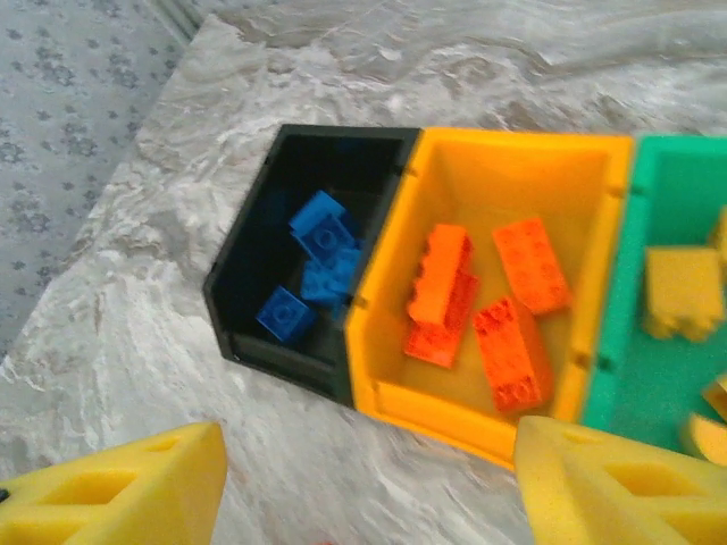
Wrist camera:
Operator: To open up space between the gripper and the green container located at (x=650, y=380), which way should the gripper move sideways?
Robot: left
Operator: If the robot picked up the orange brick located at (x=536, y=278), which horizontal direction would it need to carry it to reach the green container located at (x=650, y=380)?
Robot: right
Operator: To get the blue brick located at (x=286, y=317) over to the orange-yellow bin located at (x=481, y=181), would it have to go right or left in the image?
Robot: right
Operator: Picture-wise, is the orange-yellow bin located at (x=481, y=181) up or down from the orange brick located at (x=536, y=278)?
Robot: up
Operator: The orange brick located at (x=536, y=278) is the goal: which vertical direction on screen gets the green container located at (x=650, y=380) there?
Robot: up
